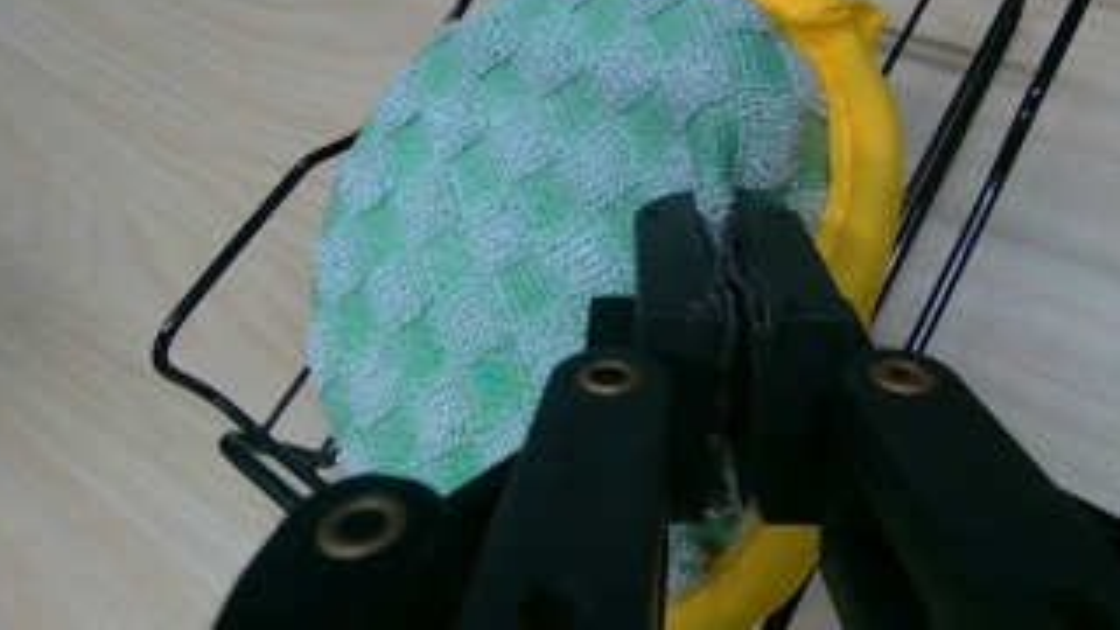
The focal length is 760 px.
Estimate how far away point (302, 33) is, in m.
0.293
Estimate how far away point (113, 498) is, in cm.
22.3
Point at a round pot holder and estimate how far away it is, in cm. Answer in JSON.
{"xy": [663, 71], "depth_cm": 12.1}
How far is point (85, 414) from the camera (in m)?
0.240
